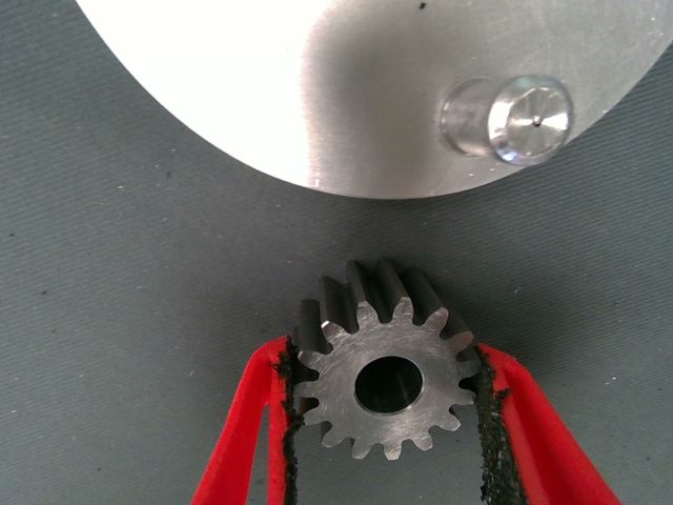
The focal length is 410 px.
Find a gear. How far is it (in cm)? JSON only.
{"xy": [382, 347], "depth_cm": 8.3}
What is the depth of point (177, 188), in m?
0.096
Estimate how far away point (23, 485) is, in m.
0.119
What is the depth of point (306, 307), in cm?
10.2
